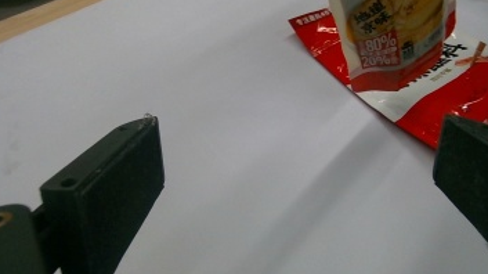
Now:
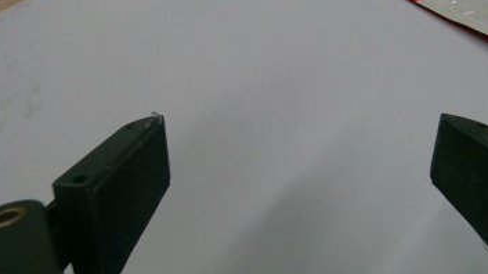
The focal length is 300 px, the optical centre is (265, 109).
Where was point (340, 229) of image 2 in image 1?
out of view
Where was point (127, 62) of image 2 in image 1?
[104, 124]
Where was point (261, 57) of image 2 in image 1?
[223, 127]
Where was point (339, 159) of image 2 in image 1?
[280, 222]
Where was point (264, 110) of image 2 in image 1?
[224, 176]
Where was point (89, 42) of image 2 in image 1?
[65, 99]
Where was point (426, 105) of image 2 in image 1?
[346, 178]
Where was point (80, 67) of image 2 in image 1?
[58, 125]
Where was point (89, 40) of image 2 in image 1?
[65, 97]
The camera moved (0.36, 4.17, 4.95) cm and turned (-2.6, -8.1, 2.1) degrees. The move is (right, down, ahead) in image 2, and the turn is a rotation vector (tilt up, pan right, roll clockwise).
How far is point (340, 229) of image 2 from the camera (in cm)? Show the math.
Match in image 1: out of view, so can't triangulate
Depth: about 13.9 cm
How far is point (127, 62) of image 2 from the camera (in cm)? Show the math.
Match in image 1: (104, 124)
Lens distortion: small
Corrected for the turn = (104, 124) rotated by (2.6, 8.1, -2.1) degrees = (156, 115)
Parallax in y = 115 - 62 = 53 px
Pixels from centre = 115 - 109 = 6 px
Depth = (focal length * move down - pixels from centre * move ahead) / parallax = (300 * 4.17 - 6 * 4.95) / 53 = (1251 - 29.7) / 53 = 1221.3 / 53 = 23.0 cm
